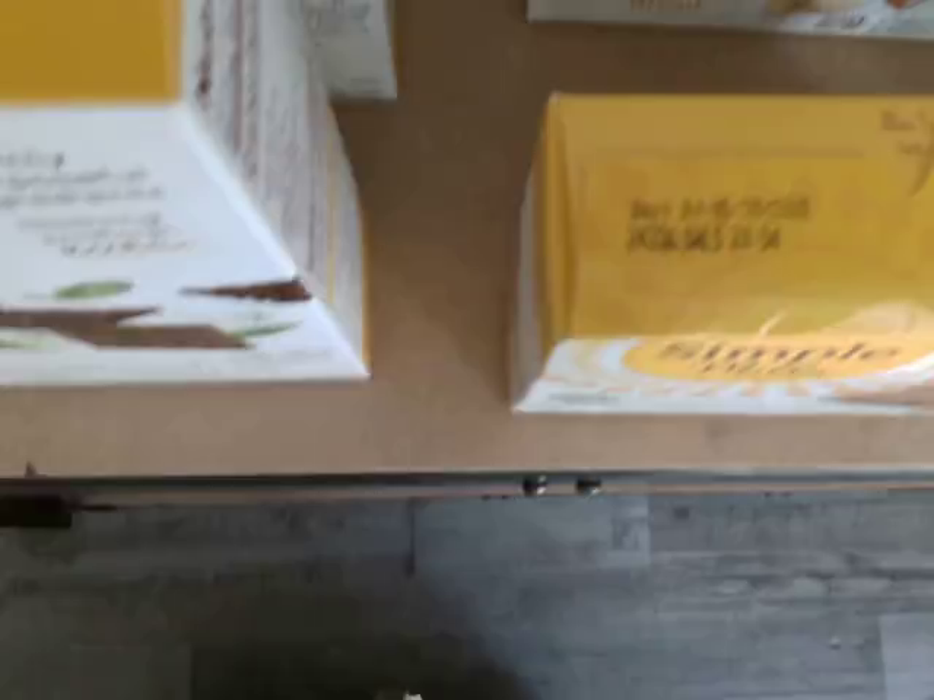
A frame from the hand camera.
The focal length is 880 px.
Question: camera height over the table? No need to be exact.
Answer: ~283 millimetres

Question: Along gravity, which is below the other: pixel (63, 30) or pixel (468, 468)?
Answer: pixel (468, 468)

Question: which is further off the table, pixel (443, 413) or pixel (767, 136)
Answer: pixel (767, 136)

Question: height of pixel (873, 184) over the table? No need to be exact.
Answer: ~136 millimetres

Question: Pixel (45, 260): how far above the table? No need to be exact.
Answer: ~150 millimetres

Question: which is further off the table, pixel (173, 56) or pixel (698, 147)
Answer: pixel (173, 56)

